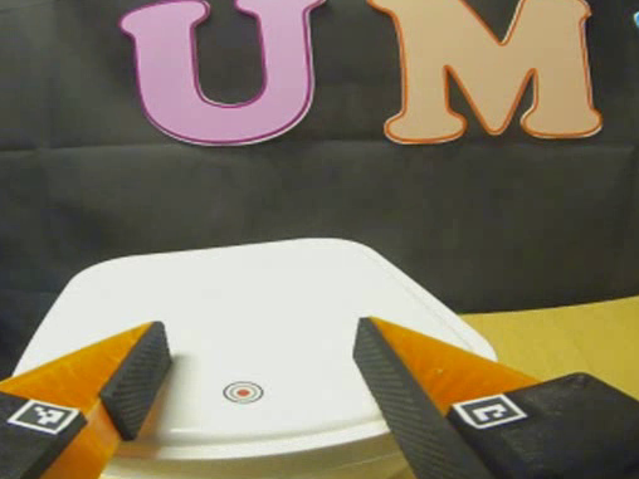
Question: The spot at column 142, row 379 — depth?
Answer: 11.8 cm

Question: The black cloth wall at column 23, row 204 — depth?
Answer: 54.8 cm

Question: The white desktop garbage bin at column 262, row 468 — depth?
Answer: 11.9 cm

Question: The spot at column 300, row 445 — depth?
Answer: 11.9 cm

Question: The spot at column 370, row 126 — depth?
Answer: 50.5 cm

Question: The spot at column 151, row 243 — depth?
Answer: 58.2 cm

